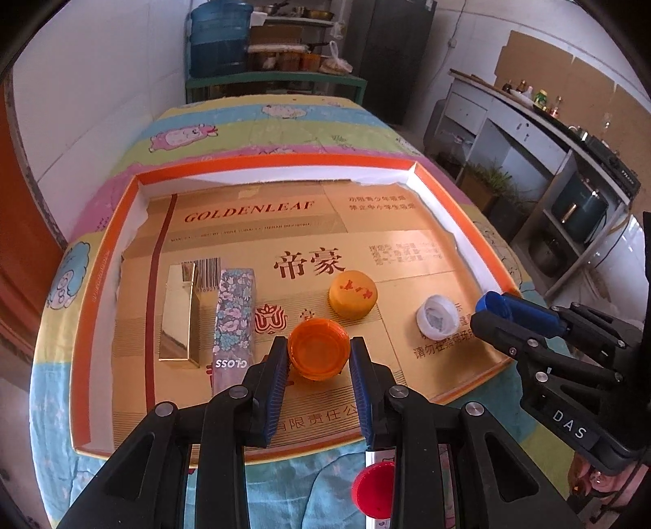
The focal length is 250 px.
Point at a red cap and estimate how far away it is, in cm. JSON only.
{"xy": [371, 491], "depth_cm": 8.0}
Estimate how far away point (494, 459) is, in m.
0.046
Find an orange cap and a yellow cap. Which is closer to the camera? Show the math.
Orange cap: pixel (320, 344), depth ≈ 12.2 cm
Yellow cap: pixel (353, 291), depth ≈ 15.1 cm
Comparison: 12.2 < 15.1
Closer to the camera: orange cap
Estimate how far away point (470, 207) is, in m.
0.280
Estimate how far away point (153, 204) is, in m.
0.195
